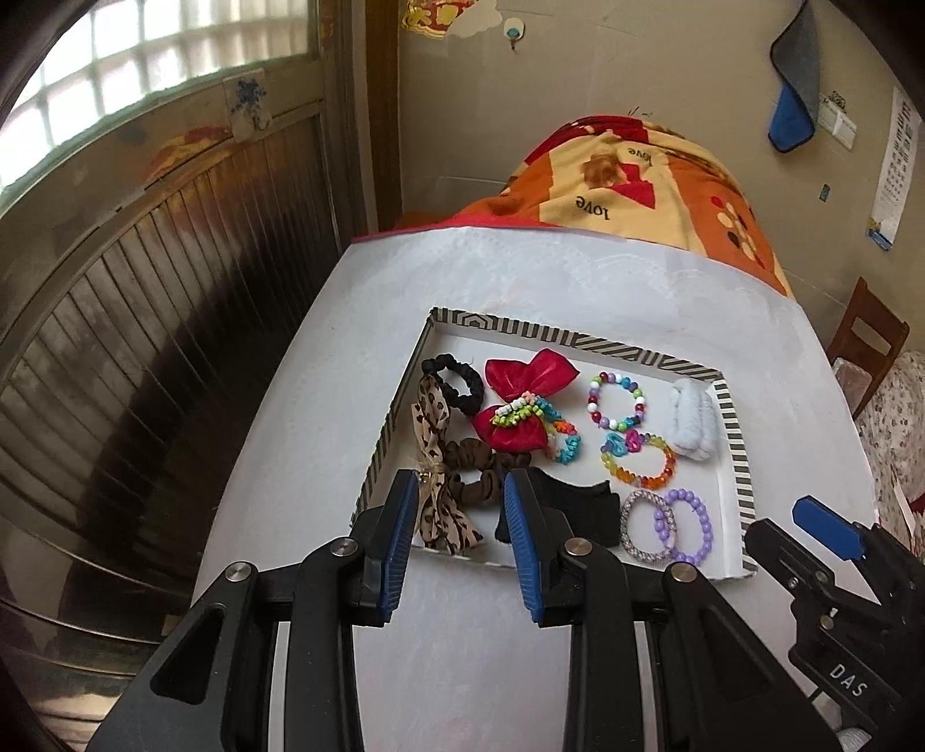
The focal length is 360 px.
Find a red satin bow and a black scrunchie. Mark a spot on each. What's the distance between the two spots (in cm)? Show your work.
Red satin bow: pixel (547, 374), depth ≈ 30.8 cm
Black scrunchie: pixel (470, 403), depth ≈ 29.5 cm
Offset across the image ≈ 7.3 cm
Depth offset = 30.8 − 29.5 = 1.3 cm
Total distance = √(offset across the image² + depth offset²) = √(7.3² + 1.3²) = 7.4 cm
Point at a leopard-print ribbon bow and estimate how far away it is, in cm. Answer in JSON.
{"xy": [444, 529], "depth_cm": 22.2}
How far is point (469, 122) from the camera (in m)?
0.570
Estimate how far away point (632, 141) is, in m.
0.496
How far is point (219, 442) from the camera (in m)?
0.373
